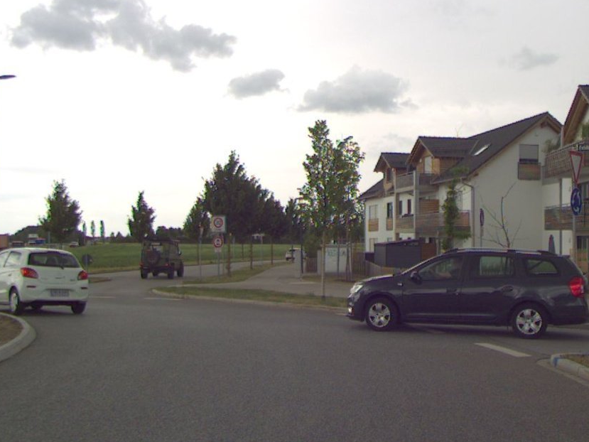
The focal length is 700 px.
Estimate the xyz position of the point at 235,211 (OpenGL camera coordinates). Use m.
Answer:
(-3.25, 0.50, -38.91)

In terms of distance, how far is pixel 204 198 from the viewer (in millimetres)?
39480

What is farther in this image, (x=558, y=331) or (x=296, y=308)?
(x=296, y=308)

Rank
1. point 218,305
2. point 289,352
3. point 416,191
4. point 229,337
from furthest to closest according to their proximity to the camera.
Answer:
point 416,191
point 218,305
point 229,337
point 289,352

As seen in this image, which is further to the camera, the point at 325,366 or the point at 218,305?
the point at 218,305

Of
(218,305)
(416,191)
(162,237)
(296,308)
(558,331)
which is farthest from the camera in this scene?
(416,191)

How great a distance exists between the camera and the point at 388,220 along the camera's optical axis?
5826cm

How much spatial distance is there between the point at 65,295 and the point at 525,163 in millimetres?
35783

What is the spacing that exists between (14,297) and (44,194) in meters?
33.7

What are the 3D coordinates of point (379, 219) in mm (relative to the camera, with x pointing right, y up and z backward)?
(7462, 56, -60566)

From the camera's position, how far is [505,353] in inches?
372

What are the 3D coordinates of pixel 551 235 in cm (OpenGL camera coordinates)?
(1618, -86, -4330)

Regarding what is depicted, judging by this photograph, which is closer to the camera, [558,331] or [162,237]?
[558,331]

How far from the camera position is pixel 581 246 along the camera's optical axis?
3383 centimetres

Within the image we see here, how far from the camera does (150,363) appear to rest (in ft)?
28.2

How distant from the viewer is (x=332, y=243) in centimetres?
4005

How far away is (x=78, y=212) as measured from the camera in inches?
1883

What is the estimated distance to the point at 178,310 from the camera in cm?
1630

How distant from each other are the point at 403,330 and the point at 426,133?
40097mm

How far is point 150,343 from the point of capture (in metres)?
10.3

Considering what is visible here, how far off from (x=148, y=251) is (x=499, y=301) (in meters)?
28.7

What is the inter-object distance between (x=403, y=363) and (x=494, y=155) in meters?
37.8

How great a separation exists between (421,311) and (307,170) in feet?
33.2
